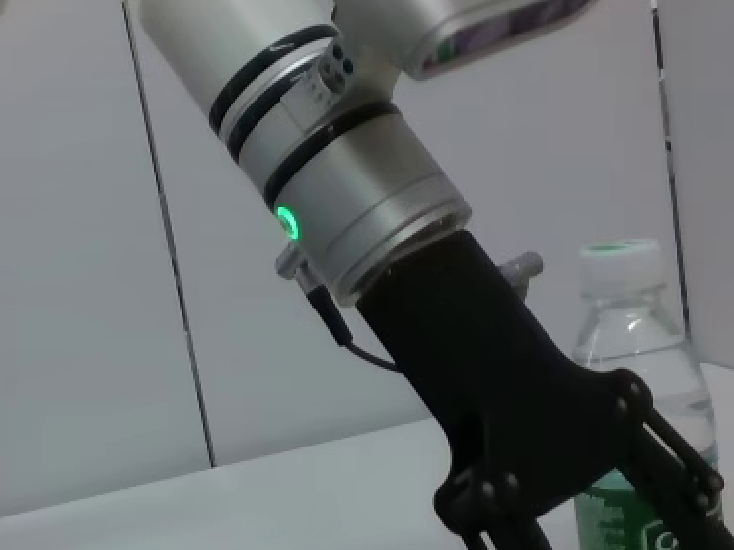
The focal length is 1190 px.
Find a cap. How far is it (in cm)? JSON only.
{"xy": [628, 267], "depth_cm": 47.4}
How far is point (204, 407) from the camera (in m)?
0.917
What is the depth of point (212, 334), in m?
0.910
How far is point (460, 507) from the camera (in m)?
0.399
